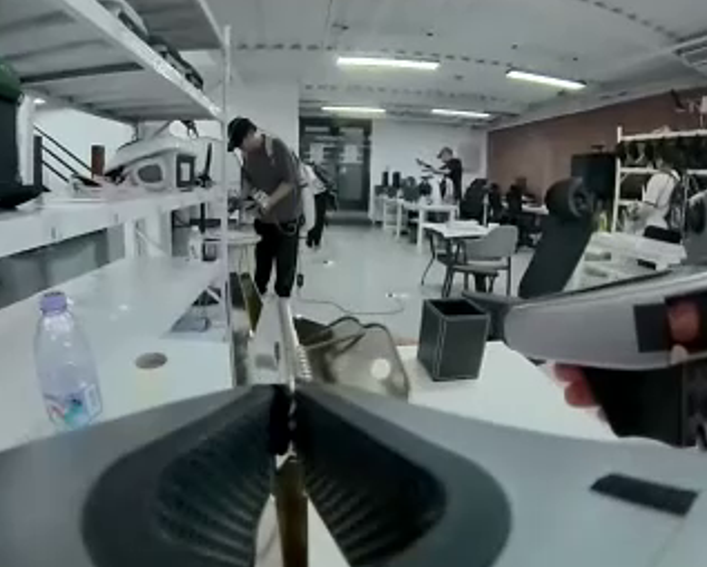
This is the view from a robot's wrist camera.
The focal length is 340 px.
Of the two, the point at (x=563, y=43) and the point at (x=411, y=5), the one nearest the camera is the point at (x=411, y=5).
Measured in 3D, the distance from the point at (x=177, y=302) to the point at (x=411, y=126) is 4.6 m.
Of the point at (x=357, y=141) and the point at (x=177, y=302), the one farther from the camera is the point at (x=357, y=141).
